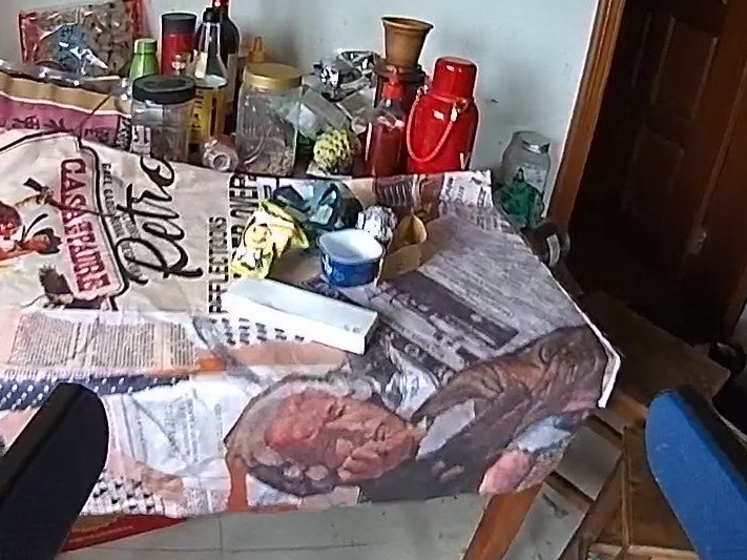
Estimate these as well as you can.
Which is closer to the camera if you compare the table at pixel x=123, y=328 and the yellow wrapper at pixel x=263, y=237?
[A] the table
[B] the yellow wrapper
A

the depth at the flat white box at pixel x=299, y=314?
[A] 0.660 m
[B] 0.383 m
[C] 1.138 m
A

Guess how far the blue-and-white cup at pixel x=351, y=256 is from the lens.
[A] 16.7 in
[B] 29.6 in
B

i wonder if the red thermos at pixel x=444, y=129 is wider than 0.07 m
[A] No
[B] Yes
B

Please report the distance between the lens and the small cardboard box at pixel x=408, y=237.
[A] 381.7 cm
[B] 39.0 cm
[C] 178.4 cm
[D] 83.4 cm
D

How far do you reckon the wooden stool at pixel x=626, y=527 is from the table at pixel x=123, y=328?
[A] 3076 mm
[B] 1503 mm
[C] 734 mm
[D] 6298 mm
C

